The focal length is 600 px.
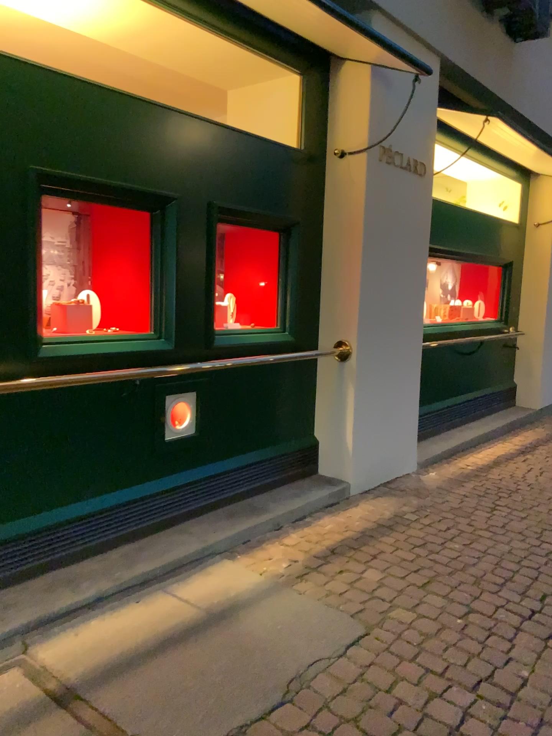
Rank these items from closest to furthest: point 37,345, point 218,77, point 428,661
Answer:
1. point 428,661
2. point 37,345
3. point 218,77

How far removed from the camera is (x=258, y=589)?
2.71 metres

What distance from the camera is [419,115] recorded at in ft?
14.5

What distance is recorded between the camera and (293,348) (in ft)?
13.1

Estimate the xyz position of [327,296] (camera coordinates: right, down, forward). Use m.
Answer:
(0.36, -0.44, 4.16)

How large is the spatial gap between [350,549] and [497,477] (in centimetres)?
201

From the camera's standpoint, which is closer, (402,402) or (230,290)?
(230,290)

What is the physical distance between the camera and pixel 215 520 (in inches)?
131

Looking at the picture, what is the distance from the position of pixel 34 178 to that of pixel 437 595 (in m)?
2.54

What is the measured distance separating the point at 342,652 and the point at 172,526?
1.22 m

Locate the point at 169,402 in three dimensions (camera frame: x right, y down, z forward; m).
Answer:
(-0.56, 0.23, 3.19)

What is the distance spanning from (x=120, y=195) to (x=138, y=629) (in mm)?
1889

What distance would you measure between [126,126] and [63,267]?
841 millimetres

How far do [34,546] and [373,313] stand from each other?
2.59m

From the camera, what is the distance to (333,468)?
420 centimetres

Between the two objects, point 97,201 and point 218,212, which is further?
point 218,212

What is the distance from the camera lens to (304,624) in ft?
8.05

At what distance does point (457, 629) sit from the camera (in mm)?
2518

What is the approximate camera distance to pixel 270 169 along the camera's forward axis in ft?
12.0

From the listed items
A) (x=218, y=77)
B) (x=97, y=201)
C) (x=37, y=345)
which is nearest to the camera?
(x=37, y=345)

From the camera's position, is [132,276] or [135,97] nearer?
[135,97]

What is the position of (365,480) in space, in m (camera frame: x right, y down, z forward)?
(0.63, 0.84, 4.23)

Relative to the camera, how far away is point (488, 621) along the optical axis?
261 cm
